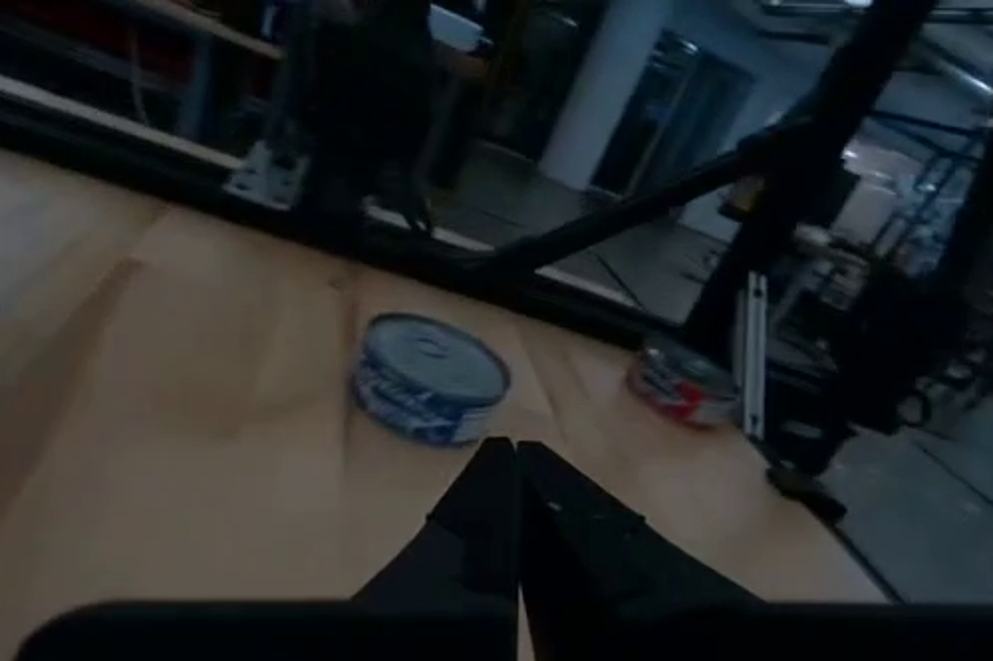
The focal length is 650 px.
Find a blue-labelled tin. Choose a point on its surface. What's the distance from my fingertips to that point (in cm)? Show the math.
Where the fingertips would meet: pixel (527, 475), depth ≈ 11.0 cm
Blue-labelled tin: pixel (429, 376), depth ≈ 32.8 cm
Ahead = object depth - fingertip depth = 32.8 - 11.0 = 21.8 cm
Right of the fingertips ≈ -2.9 cm
Down from the fingertips ≈ -1.2 cm
Straight-line distance = sqrt(ahead^2 + right^2 + down^2) = sqrt(21.8^2 + (-2.9)^2 + (-1.2)^2) = 22.0 cm
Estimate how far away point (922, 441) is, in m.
3.80
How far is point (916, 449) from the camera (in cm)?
371.6
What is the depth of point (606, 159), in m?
5.31
